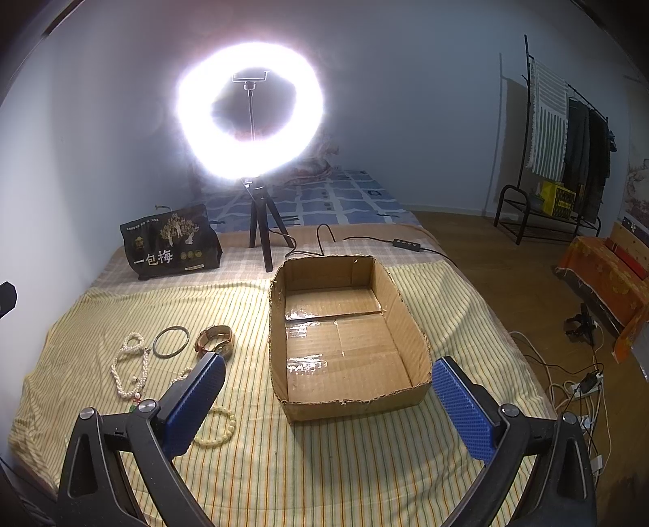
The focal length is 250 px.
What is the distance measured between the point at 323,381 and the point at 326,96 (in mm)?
1716

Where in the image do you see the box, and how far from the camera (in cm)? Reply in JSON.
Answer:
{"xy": [345, 337], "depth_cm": 36.0}

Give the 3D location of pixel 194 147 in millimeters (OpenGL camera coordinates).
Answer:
(-260, 264, -388)

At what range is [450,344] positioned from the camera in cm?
34.0

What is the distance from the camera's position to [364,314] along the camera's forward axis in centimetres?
39.7

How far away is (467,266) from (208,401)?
1.360 meters

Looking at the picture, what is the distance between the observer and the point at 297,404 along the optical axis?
8.29 inches

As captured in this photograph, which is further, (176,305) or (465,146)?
(465,146)

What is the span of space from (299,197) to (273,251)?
532mm

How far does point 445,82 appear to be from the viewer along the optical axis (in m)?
1.240

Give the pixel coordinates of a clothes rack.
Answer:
[568,142]

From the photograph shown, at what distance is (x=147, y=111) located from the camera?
623 mm

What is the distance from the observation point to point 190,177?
1.098 meters

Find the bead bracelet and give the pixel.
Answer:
(219,428)

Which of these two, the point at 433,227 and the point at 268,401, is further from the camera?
the point at 433,227

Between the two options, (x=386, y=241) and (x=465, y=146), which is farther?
(x=465, y=146)

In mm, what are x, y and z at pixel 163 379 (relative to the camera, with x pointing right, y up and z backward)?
(-238, -142, -286)

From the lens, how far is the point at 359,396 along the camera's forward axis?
278 mm

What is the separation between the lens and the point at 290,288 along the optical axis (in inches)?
17.50

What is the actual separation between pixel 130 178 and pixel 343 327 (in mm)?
893
